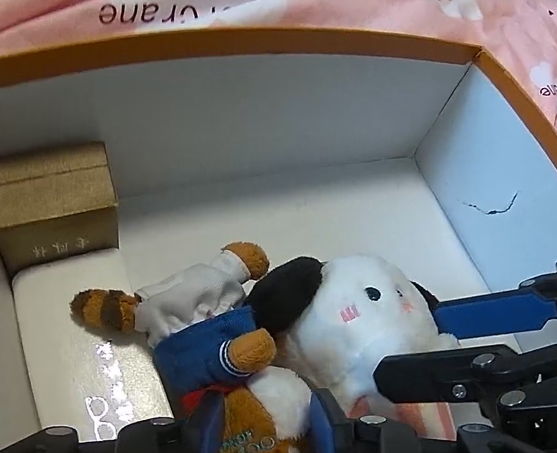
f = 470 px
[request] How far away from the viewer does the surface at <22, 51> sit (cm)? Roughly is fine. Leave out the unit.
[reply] 16
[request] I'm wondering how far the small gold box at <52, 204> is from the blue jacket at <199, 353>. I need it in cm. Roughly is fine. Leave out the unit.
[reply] 9
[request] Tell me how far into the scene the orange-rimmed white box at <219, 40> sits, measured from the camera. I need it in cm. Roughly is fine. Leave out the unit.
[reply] 20
